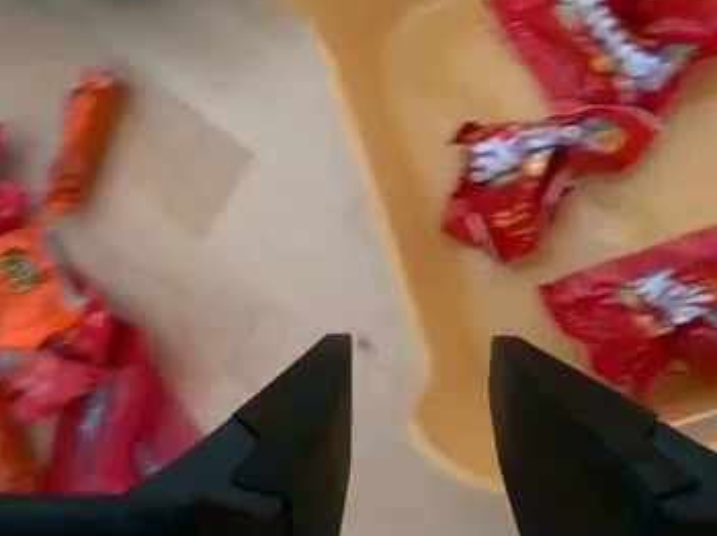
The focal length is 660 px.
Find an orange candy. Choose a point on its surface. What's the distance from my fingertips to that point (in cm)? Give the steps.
Where the fingertips would meet: pixel (426, 354), depth ~ 10.9 cm
Orange candy: pixel (101, 91), depth ~ 31.8 cm
Forward = object depth - fingertip depth = 31.8 - 10.9 = 20.9 cm
Right of the fingertips ~ -13.7 cm
Down from the fingertips ~ -9.2 cm
Total distance = sqrt(forward**2 + right**2 + down**2) = sqrt(20.9**2 + (-13.7)**2 + (-9.2)**2) = 26.6 cm
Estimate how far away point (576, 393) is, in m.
0.081
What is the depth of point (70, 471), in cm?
29.6
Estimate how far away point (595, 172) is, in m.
0.242
